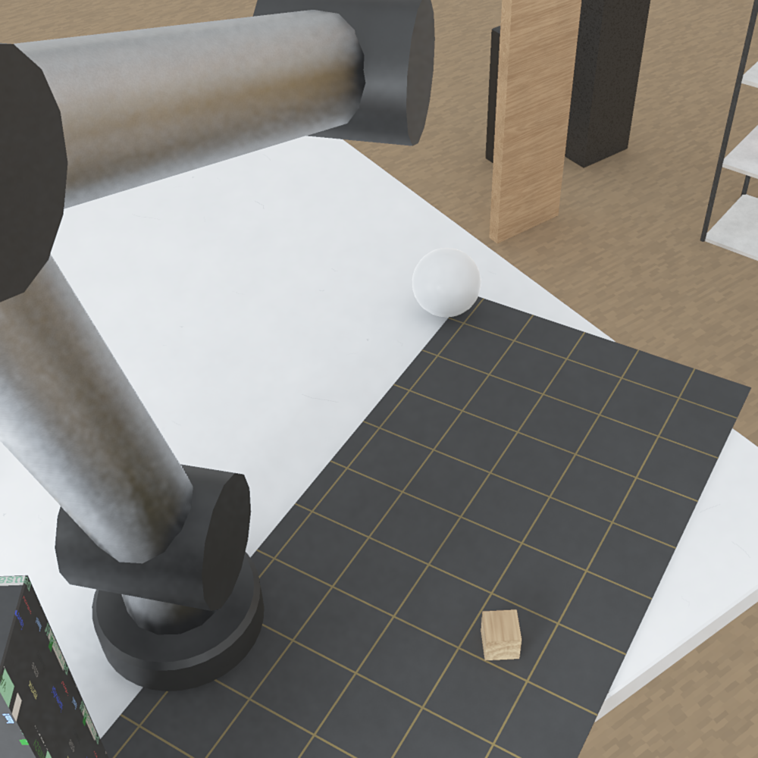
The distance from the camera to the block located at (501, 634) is 720 millimetres.
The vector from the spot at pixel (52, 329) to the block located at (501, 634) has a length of 407 millimetres.
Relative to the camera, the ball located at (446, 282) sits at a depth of 963 millimetres.
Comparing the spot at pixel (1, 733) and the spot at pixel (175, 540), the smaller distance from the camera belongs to the spot at pixel (1, 733).
